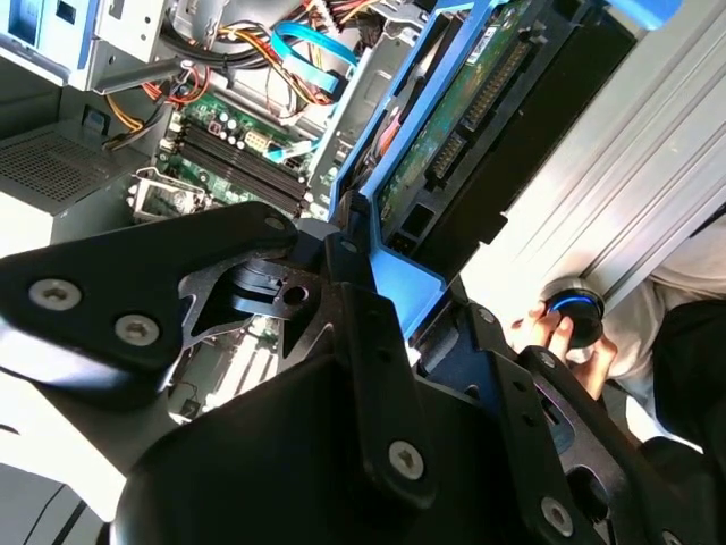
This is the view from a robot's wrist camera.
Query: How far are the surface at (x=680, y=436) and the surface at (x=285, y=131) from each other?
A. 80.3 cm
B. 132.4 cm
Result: A
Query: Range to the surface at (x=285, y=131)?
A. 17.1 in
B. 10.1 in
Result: A
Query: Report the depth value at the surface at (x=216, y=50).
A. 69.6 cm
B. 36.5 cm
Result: B
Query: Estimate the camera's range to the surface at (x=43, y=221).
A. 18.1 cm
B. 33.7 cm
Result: B
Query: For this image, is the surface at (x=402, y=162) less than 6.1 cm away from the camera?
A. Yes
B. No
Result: B
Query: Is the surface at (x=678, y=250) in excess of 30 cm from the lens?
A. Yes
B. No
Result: A
